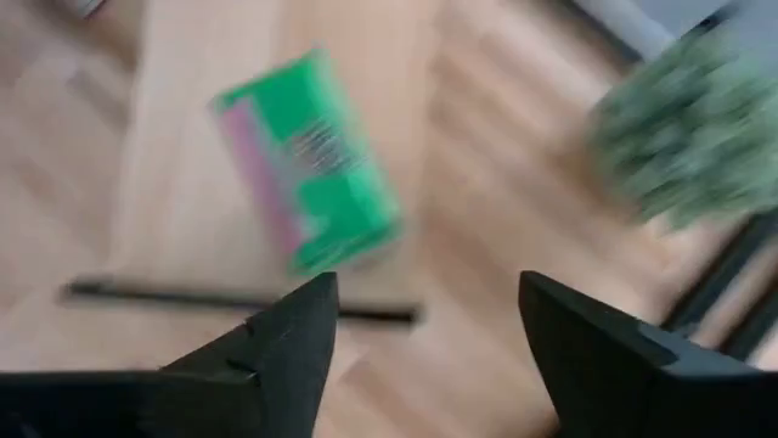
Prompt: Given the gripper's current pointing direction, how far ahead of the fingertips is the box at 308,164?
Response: Roughly 0.033 m.

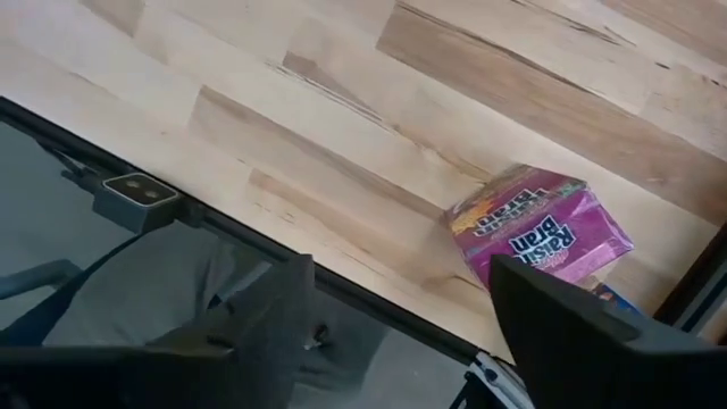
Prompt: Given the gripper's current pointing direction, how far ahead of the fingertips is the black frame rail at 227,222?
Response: Roughly 0.209 m.

